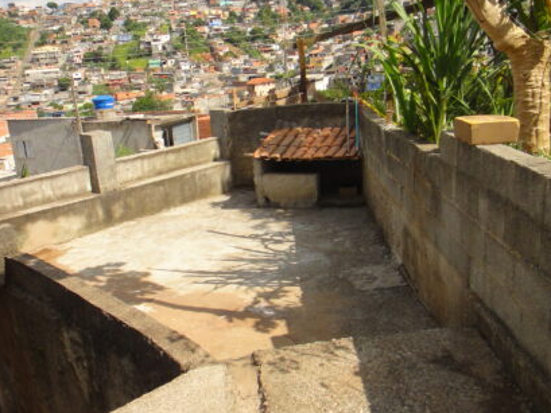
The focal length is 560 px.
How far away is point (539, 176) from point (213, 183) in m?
8.06

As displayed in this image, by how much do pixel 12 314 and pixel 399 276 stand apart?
510cm

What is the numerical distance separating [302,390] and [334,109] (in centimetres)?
765

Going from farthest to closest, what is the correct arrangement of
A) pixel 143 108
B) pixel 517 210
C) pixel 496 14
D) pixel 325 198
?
1. pixel 143 108
2. pixel 325 198
3. pixel 496 14
4. pixel 517 210

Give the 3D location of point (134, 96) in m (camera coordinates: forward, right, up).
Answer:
(61.15, -15.71, 12.26)

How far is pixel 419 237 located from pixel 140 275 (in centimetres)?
344

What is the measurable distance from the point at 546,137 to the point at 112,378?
14.1 feet

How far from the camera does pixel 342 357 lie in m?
3.42

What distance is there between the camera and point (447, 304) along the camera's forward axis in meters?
4.34

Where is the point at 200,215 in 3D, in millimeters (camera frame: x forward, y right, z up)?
(9182, -1256, -157)

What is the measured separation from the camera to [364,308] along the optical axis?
536cm

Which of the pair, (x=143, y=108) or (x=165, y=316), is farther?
(x=143, y=108)

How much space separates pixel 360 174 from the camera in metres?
9.79

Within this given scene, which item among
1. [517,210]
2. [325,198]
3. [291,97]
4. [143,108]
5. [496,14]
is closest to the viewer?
[517,210]

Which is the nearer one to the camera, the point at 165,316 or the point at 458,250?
the point at 458,250

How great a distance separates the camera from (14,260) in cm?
696

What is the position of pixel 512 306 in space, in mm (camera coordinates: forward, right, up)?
(3134, 1306, -551)

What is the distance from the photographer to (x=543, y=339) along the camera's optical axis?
279 centimetres

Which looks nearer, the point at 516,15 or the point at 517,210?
the point at 517,210

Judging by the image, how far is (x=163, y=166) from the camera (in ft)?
32.3

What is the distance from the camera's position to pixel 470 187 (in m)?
3.63

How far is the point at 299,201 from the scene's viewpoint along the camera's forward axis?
9150mm

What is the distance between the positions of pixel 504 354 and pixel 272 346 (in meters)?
2.03
